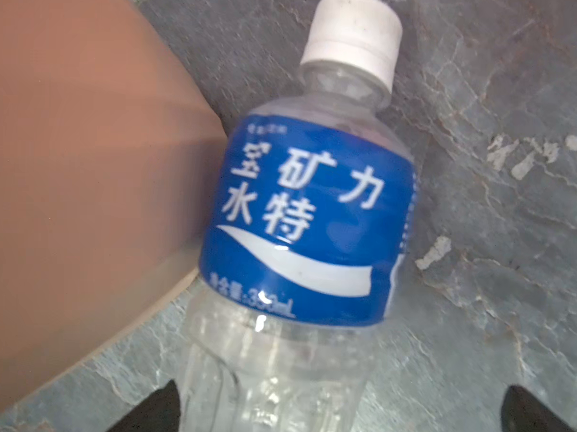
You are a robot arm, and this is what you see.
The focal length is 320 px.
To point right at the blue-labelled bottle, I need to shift 0.7 centimeters to the left and 4.5 centimeters up.
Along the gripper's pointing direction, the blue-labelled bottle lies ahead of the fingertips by 1.3 centimeters.
